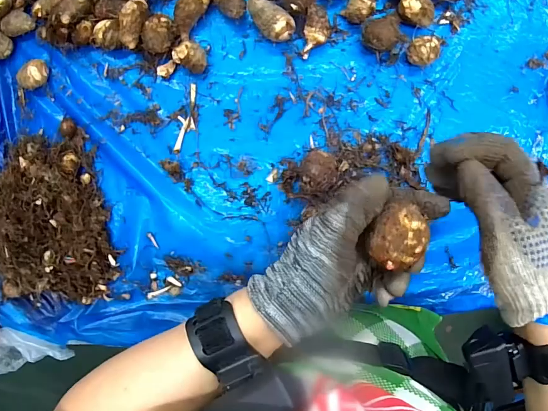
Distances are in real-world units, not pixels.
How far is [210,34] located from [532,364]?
47.5 centimetres

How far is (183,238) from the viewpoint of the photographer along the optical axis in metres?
0.454

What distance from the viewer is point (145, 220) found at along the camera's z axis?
45.5cm

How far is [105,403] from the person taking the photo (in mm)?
226

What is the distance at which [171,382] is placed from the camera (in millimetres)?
233

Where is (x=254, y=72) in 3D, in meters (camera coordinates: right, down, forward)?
(-0.026, -0.159, 0.439)

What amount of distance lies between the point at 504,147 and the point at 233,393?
244 millimetres

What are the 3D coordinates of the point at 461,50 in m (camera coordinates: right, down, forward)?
(0.234, -0.209, 0.428)

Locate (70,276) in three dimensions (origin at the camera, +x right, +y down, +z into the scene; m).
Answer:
(-0.259, 0.081, 0.431)

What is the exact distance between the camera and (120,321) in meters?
0.434

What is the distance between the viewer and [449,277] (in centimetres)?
41.7

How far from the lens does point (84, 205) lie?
1.424 feet

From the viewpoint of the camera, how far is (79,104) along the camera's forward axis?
0.442 m

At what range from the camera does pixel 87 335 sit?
417 mm
